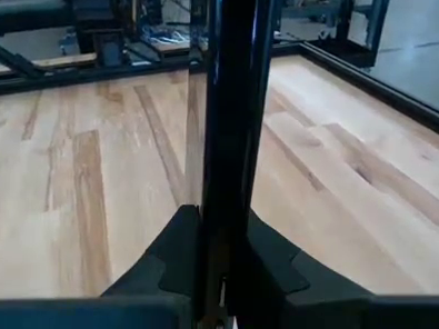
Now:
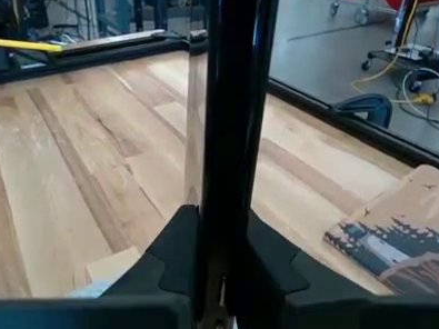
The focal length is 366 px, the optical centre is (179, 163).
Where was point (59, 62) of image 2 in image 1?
[168, 61]
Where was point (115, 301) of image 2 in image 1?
on the gripper
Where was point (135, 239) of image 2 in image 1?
hidden
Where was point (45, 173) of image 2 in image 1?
[141, 174]
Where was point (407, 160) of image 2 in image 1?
out of view
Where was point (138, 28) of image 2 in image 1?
hidden
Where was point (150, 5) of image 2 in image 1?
hidden
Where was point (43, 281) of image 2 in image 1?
hidden
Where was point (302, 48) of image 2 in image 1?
[438, 56]
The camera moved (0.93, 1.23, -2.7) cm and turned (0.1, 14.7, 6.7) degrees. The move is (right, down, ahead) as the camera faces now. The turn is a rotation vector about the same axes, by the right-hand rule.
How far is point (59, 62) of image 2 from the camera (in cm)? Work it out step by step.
Match in image 1: (168, 61)
Lens distortion: small
Without the rotation = (168, 61) rotated by (-0.1, -14.7, -6.7) degrees = (59, 65)
Parallax in y = 65 - 62 = 3 px, too small to triangulate
Depth by eye ≈ 67.3 cm
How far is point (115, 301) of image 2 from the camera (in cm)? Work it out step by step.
Match in image 1: it moves with the camera, so can't triangulate
Depth by eye ≈ 3.6 cm
